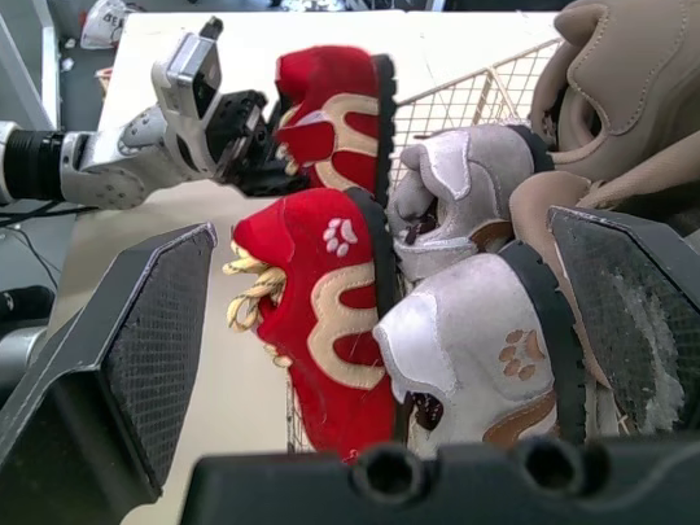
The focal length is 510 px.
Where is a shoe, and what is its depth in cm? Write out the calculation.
Location: (335, 132)
Edge pixels: (280, 120), (393, 127)
Size in the image = sqrt((393 - 280)^2 + (127 - 120)^2) = 113 px
Real size: about 6.4 cm
Distance = focal length * real size / size in the image = 510 * 6.4 / 113 = 28.9 cm
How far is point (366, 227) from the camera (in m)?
0.232
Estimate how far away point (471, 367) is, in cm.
16.2
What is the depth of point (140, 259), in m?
0.077
